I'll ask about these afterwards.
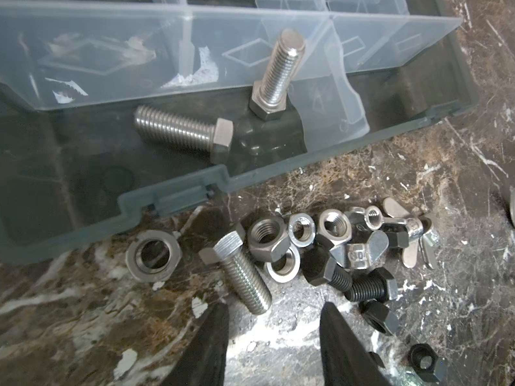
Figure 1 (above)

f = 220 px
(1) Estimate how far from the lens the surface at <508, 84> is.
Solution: 301 mm
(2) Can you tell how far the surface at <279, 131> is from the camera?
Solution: 156 mm
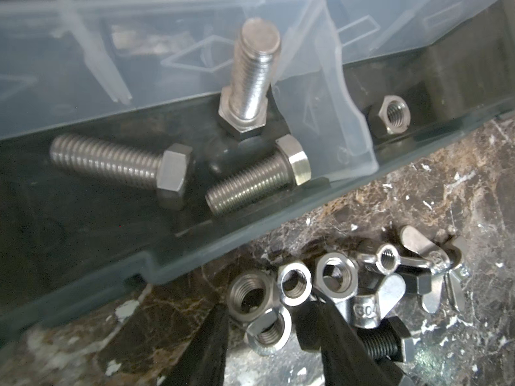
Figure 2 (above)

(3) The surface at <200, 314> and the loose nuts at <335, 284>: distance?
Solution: 73 mm
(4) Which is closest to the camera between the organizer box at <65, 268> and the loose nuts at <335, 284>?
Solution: The organizer box
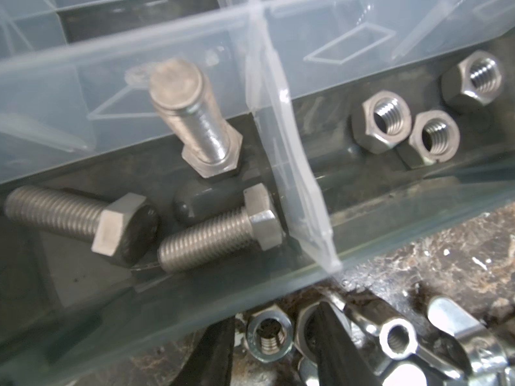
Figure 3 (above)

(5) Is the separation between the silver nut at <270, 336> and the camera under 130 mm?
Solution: Yes
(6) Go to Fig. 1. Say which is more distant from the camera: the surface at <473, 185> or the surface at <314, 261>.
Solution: The surface at <473, 185>
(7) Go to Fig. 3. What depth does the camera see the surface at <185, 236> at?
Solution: 89 mm
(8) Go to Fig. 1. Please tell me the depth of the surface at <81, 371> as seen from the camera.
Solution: 108 mm
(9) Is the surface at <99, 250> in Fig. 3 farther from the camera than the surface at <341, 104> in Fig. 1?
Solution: No
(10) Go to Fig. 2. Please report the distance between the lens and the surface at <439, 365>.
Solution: 150 mm
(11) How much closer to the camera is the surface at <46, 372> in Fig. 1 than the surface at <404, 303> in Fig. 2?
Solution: 41 mm
